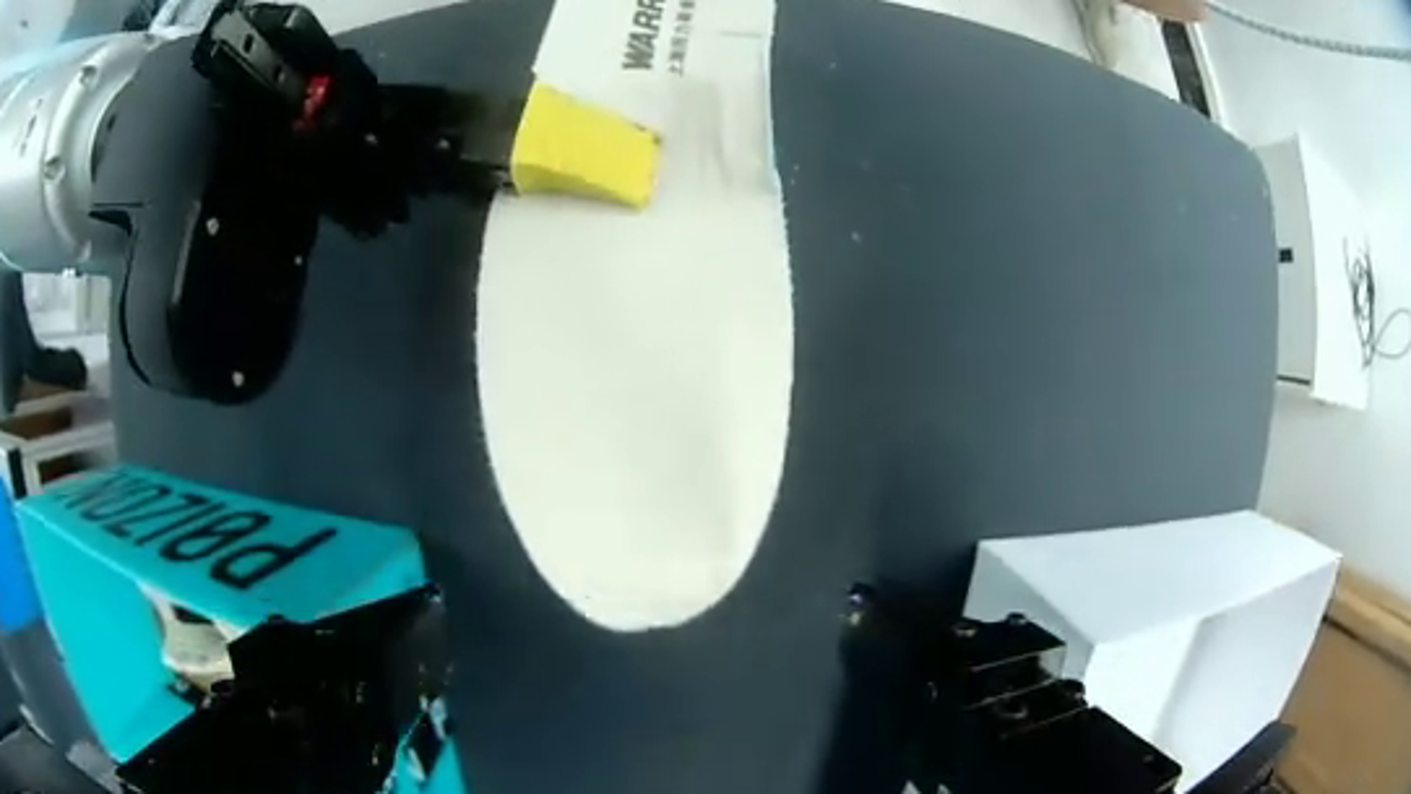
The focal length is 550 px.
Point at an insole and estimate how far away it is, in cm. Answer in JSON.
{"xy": [641, 285], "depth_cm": 13.9}
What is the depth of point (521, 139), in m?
0.117
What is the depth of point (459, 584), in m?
0.352
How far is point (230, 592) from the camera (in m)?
0.225
